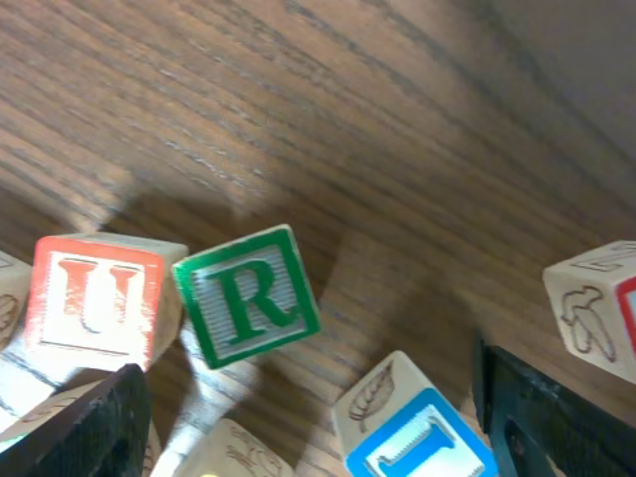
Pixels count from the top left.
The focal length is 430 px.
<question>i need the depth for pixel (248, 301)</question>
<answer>~4.1 inches</answer>
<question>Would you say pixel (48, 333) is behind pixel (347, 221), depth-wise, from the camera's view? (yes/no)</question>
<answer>no</answer>
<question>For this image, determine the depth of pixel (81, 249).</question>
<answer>~4.0 inches</answer>
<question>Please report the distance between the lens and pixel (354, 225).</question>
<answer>~5.4 inches</answer>
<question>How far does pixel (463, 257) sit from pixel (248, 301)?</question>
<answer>~2.9 inches</answer>
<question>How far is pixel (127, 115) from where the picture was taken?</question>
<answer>~5.1 inches</answer>
